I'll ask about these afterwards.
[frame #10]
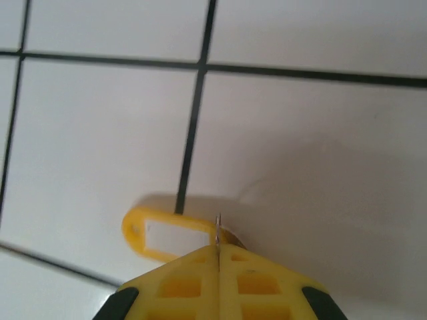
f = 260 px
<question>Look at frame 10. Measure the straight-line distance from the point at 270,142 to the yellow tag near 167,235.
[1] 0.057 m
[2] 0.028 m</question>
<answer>1</answer>
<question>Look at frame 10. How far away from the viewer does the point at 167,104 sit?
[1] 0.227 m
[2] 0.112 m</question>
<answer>2</answer>
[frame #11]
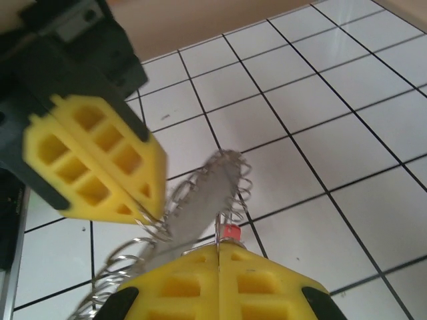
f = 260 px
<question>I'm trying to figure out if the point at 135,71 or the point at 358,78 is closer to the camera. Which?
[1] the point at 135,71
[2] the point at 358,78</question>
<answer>1</answer>
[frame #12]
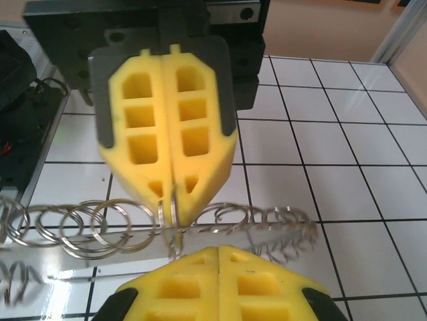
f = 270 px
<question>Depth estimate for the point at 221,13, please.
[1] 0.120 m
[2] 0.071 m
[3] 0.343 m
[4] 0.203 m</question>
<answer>1</answer>
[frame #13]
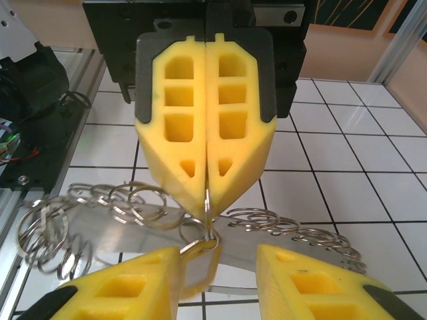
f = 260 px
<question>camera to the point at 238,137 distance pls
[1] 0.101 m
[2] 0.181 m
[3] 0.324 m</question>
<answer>1</answer>
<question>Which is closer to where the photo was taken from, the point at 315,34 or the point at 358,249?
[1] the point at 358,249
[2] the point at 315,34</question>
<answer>1</answer>
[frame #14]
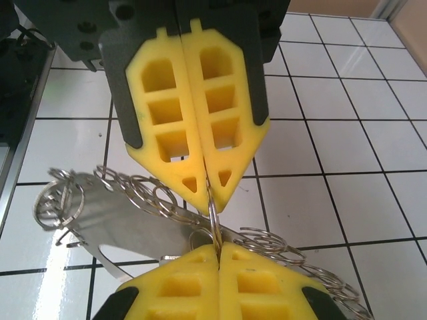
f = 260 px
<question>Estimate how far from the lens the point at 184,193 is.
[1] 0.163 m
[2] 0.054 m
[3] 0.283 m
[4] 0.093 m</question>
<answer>4</answer>
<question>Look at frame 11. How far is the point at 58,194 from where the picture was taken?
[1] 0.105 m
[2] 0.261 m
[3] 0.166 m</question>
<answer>1</answer>
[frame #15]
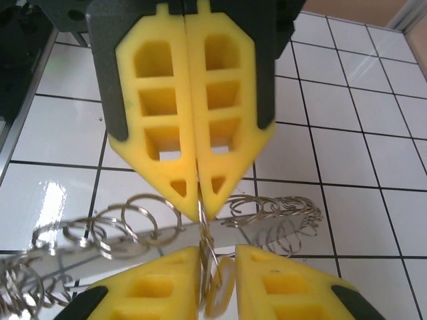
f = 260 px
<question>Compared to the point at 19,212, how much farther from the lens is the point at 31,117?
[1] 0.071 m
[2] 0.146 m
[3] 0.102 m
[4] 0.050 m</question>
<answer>4</answer>
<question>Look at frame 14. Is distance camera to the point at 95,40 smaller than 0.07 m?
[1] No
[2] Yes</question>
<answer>1</answer>
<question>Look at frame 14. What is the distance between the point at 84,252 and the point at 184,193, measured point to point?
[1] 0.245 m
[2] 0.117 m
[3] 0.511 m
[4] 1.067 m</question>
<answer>1</answer>
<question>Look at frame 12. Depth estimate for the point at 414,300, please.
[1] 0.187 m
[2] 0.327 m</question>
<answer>2</answer>
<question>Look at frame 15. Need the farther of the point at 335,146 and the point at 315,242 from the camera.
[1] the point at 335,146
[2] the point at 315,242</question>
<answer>1</answer>
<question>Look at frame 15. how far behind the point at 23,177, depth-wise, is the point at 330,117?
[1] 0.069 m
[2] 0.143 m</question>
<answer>2</answer>
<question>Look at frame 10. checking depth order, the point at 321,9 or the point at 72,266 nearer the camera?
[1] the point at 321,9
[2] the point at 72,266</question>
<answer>1</answer>
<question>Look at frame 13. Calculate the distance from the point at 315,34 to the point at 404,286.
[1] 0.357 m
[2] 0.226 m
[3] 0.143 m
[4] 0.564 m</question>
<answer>4</answer>
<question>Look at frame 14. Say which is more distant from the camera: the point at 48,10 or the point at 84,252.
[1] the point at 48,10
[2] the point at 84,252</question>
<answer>2</answer>
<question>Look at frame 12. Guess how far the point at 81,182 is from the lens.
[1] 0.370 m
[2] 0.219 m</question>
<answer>1</answer>
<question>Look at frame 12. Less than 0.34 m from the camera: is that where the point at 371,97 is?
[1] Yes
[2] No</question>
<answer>2</answer>
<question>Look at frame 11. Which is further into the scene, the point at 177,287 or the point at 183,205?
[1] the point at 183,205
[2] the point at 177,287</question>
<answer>1</answer>
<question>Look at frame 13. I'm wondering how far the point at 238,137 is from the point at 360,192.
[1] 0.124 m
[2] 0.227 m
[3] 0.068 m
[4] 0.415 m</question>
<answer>4</answer>
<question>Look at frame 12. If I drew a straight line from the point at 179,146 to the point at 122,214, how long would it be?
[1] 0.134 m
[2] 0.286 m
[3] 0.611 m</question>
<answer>2</answer>
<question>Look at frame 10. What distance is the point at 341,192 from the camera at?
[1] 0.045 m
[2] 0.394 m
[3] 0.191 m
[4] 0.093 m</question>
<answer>4</answer>
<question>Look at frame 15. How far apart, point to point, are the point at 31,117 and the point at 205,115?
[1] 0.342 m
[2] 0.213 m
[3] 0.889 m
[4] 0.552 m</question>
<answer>1</answer>
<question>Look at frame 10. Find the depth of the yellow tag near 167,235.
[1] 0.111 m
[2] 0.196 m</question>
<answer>1</answer>
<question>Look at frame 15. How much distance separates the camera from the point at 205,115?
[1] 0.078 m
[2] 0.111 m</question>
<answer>1</answer>
